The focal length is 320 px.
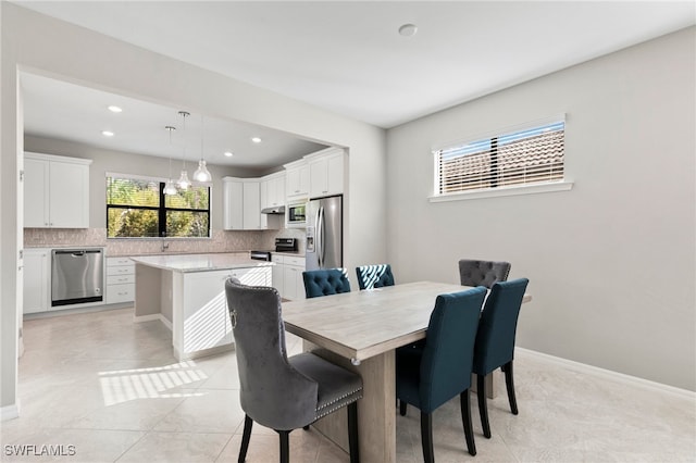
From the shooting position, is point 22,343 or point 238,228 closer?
point 22,343

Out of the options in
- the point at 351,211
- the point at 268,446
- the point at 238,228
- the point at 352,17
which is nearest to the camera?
the point at 268,446

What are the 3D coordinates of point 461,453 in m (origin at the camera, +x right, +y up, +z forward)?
(0.63, -1.24, 1.78)

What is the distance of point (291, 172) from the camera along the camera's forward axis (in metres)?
5.52

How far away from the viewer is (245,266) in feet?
11.1

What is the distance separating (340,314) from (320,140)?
8.38 ft

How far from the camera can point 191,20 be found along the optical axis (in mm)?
2273

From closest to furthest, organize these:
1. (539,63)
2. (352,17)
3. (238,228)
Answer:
(352,17)
(539,63)
(238,228)

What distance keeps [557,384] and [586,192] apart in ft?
5.44

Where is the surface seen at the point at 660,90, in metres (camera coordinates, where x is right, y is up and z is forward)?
(2.43, 1.09, 2.48)

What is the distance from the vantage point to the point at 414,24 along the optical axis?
233cm

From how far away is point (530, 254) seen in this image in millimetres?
3189

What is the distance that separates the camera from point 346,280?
2730 millimetres

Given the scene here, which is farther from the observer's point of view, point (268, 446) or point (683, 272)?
point (683, 272)

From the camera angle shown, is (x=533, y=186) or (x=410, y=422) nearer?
(x=410, y=422)

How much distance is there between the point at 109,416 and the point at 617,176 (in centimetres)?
424

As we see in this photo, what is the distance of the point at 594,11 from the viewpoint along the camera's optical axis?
7.19ft

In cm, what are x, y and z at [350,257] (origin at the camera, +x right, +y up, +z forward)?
(4, -33, 417)

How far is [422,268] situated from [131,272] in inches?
190

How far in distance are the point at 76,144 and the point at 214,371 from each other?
15.7ft

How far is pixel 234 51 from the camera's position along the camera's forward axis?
264 cm

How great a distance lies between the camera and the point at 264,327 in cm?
138

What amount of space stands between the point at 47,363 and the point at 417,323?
3523 mm
